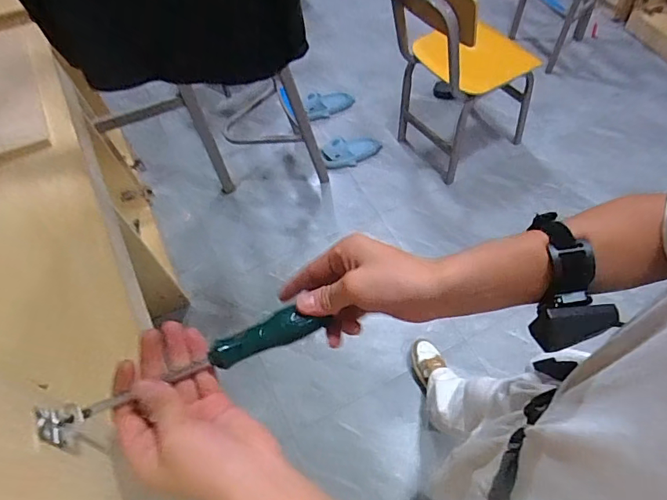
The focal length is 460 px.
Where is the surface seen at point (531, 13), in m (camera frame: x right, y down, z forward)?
(0.958, -1.135, 2.132)

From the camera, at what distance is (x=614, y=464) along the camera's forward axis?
242 mm

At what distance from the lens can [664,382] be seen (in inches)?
9.20

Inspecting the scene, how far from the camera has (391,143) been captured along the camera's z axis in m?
1.971

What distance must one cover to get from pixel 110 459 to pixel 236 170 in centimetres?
164.9

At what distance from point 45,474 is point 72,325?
0.506 meters

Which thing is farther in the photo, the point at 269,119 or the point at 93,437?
the point at 269,119

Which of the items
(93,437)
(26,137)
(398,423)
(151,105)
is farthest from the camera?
(151,105)

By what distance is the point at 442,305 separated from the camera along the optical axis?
1.172 feet

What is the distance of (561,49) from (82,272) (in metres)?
2.109

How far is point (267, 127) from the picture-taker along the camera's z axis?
203.2 centimetres

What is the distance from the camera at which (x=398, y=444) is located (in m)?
1.266

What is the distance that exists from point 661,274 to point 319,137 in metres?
1.647

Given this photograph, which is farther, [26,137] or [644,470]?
[26,137]

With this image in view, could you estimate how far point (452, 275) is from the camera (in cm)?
35.0

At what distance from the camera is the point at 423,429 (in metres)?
1.286

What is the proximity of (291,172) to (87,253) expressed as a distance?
3.605 ft

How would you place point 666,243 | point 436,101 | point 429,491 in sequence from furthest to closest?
point 436,101, point 429,491, point 666,243

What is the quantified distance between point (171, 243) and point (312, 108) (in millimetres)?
783

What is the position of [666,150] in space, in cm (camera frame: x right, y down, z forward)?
(135.2, -40.5, 169.9)

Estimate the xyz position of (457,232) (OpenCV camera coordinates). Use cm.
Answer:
(46.3, -6.6, 163.8)

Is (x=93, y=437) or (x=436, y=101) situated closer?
(x=93, y=437)

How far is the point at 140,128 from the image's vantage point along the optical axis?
1.904 meters
